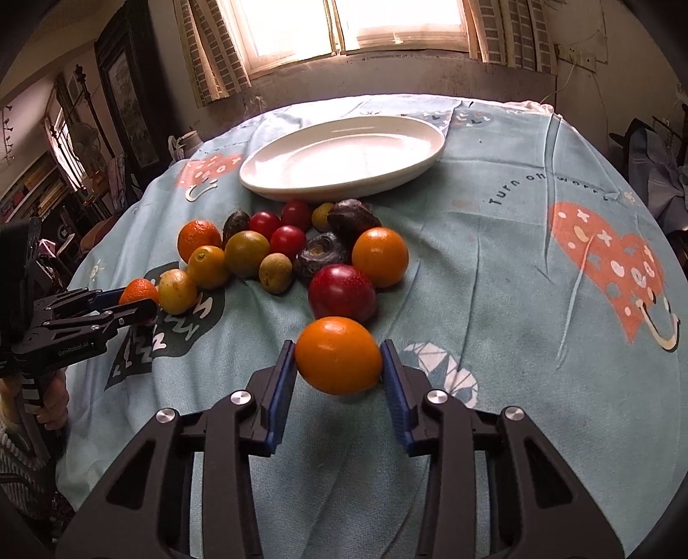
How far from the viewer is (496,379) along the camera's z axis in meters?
0.115

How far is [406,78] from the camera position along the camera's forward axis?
0.832 meters

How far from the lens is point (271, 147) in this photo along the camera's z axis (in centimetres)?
35.6

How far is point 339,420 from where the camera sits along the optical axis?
0.122 metres

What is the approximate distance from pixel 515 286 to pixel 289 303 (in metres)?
0.156

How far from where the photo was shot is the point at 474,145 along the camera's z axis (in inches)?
11.14

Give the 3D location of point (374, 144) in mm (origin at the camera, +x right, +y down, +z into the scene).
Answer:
(48, -192, 337)

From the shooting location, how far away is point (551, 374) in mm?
104

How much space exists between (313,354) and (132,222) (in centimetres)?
42.1

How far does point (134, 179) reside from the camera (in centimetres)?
147.5

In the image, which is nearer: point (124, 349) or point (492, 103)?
point (124, 349)

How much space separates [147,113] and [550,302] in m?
1.863

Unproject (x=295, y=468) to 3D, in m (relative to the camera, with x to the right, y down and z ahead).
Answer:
(-0.023, 0.096, 0.108)

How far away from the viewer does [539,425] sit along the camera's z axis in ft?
0.293

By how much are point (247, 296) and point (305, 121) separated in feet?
1.342

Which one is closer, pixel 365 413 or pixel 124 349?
pixel 365 413

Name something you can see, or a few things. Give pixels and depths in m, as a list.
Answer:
- smooth orange fruit (338,349): 0.108 m
- red fruit (341,293): 0.143 m
- empty white oval plate (344,156): 0.325 m

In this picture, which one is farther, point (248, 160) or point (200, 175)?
point (200, 175)
